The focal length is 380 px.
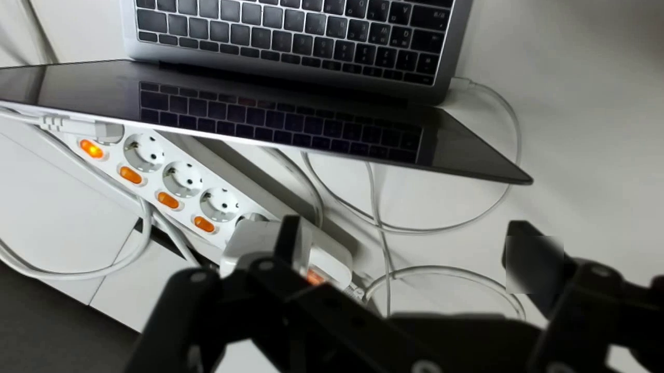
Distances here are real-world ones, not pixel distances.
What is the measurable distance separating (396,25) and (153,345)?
32.3 centimetres

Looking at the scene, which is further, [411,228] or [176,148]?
[411,228]

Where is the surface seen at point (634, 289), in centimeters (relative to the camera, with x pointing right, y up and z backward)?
(9.0, -3.1, -11.5)

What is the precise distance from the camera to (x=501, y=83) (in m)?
0.35

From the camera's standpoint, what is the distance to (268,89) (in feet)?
1.12

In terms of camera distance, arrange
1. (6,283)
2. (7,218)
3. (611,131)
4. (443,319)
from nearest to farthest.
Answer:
(443,319)
(611,131)
(7,218)
(6,283)

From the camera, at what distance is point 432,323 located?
0.310 ft

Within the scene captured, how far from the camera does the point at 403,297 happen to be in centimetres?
47.2

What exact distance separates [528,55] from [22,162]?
544 mm

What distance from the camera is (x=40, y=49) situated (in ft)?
1.21

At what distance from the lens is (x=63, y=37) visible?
0.37 metres

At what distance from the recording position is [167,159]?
0.37 meters

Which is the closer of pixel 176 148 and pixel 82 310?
pixel 176 148

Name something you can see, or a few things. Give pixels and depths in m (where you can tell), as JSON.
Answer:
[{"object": "white power strip", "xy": [207, 175], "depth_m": 0.375}, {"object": "keyboard", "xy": [295, 31], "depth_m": 0.343}, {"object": "thin cable", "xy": [514, 119]}, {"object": "laptop lid", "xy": [280, 117]}]

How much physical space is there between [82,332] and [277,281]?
548mm

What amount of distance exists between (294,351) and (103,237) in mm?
460

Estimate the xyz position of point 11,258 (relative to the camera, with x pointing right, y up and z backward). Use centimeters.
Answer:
(-41.2, -9.0, -48.7)

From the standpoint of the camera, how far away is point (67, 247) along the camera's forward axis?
18.89 inches
